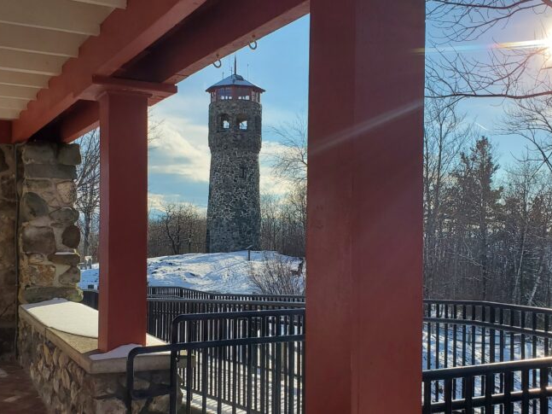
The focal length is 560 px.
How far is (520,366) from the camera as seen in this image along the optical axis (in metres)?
2.21

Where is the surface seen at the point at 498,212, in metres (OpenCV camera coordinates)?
(6.61, 0.18, 17.08)

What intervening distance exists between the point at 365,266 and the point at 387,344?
20cm

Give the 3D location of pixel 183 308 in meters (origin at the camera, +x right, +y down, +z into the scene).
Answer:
(-1.08, 1.18, 6.51)

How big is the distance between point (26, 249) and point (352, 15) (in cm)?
469

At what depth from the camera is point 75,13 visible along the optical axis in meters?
2.77

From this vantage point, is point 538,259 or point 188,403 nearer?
point 188,403

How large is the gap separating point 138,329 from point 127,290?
0.25 meters

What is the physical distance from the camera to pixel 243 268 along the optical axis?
20.3 m

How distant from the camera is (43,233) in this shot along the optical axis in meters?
5.29

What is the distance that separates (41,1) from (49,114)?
5.11ft

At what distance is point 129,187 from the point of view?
128 inches

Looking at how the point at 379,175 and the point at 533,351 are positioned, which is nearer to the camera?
the point at 379,175

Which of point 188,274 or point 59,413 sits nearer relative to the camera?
point 59,413

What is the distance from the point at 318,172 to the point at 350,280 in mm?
296

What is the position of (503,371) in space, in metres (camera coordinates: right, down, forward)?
(0.88, 0.64, 2.22)

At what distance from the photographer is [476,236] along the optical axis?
17.3m

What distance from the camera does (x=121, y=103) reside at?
10.6 feet

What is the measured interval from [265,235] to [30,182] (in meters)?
22.8

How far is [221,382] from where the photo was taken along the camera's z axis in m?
4.27

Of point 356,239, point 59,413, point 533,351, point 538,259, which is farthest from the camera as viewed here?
point 538,259

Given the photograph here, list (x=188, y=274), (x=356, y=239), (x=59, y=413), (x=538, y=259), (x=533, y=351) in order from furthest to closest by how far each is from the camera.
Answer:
(x=188, y=274)
(x=538, y=259)
(x=533, y=351)
(x=59, y=413)
(x=356, y=239)

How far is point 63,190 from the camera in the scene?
540 cm
